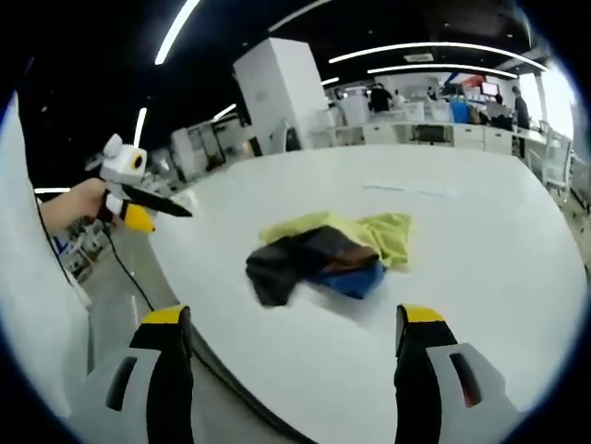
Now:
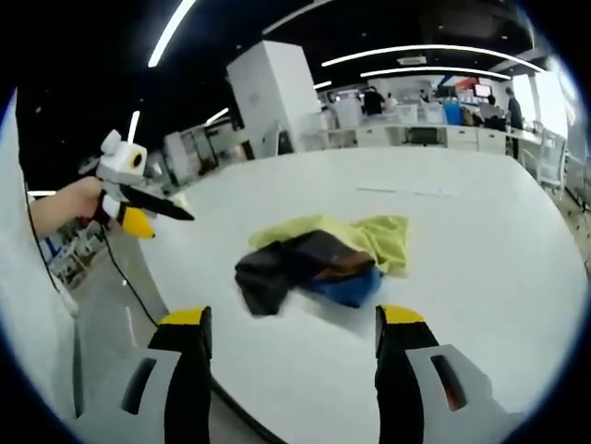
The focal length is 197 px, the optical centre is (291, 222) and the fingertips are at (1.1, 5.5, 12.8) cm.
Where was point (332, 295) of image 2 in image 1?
[338, 287]
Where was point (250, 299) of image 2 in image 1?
[261, 291]
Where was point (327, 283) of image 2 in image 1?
[333, 275]
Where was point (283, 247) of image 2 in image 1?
[292, 242]
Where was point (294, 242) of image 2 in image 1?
[302, 237]
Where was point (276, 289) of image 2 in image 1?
[285, 282]
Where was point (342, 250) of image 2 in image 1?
[347, 245]
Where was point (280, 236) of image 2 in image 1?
[289, 231]
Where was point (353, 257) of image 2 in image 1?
[357, 252]
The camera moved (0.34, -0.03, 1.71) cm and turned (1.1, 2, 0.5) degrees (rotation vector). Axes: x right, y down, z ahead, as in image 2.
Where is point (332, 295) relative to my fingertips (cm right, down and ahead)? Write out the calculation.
In image 1: (338, 287)
Lens distortion: small
With the camera's turn undone = (338, 287) rotated by (-1.1, -2, -0.5) degrees = (332, 290)
Parallax in y = 290 - 295 = -5 px, too small to triangulate
Estimated depth ≈ 22.8 cm
Right of the camera ≈ 5.1 cm
Down from the camera ≈ 9.1 cm
From the fingertips = (right, down, depth) - fingertips = (5.1, 9.1, 22.8) - (1.1, 5.5, 12.8) = (4.0, 3.6, 10.0) cm
Between the fingers? no
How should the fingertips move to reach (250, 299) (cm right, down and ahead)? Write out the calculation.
In image 1: (261, 291)
Lens distortion: small
With the camera's turn undone = (261, 291) rotated by (-1.1, -2, -0.5) degrees = (254, 296)
Parallax in x = 254 - 250 = 4 px, too small to triangulate
Estimated depth ≈ 29.0 cm
Right of the camera ≈ -6.5 cm
Down from the camera ≈ 12.2 cm
From the fingertips = (right, down, depth) - fingertips = (-6.5, 12.2, 29.0) - (1.1, 5.5, 12.8) = (-7.6, 6.7, 16.2) cm
Between the fingers? no
